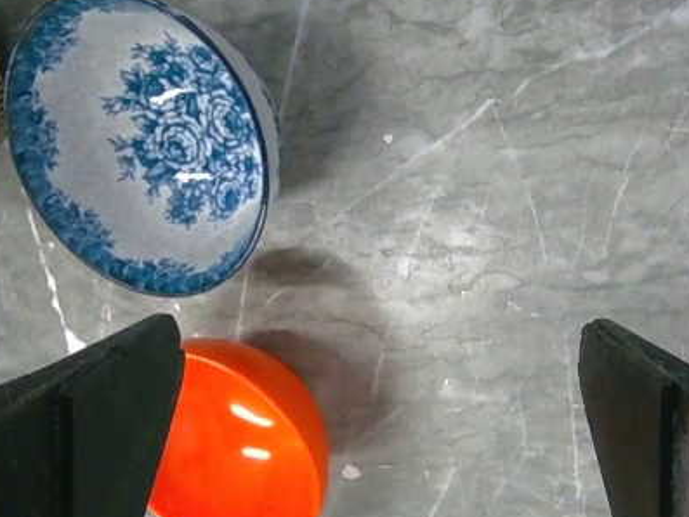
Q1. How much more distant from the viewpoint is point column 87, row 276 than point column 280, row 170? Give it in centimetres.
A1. 7.6 centimetres

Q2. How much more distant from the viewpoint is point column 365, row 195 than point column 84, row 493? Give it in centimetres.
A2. 18.9 centimetres

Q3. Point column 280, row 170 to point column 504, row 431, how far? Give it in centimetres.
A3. 15.7 centimetres

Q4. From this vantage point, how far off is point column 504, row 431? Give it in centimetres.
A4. 31.3 centimetres

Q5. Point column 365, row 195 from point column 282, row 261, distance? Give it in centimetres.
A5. 5.7 centimetres

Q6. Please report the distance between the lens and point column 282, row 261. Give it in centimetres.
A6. 32.6 centimetres

